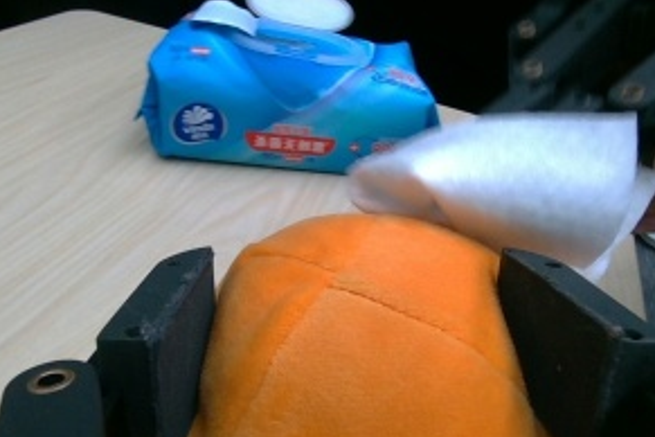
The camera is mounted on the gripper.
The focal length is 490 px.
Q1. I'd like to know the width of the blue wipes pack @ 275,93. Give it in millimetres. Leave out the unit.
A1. 105

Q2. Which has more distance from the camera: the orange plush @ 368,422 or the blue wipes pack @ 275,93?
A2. blue wipes pack

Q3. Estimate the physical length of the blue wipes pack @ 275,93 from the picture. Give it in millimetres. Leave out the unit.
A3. 185

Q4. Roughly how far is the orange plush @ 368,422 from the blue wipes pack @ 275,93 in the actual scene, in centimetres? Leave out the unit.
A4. 27.3

